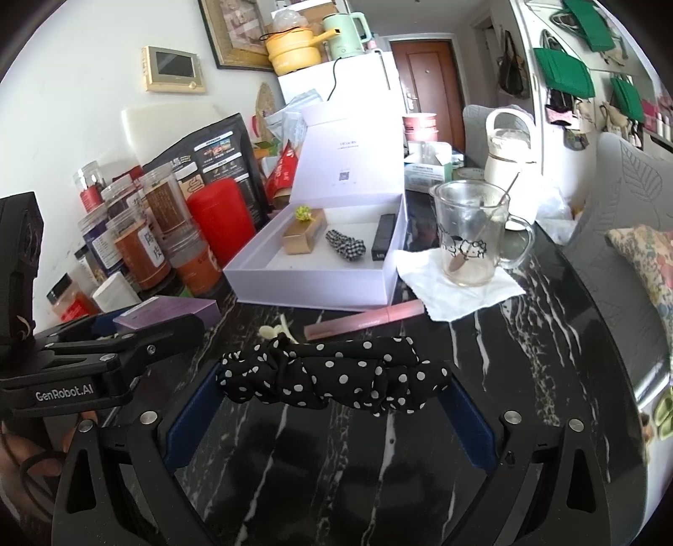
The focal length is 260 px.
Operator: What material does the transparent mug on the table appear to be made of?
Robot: Clear glass
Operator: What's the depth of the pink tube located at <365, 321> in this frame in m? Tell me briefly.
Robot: 0.271 m or so.
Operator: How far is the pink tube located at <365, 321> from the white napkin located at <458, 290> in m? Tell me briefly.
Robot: I get 0.118 m.
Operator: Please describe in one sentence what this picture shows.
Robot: A robotic gripper holds a black polka-dot fabric band above a dark marbled table on which there are an open pale box, a mug and several jars.
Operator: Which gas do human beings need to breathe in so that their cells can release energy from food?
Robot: Human beings need to breathe in oxygen.
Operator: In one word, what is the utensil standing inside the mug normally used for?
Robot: Stirring
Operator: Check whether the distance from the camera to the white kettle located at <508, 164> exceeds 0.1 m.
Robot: Yes
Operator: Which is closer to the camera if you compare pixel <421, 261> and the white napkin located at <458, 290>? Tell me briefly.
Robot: It's the white napkin located at <458, 290>.
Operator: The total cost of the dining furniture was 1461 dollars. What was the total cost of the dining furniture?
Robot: 1461 dollars
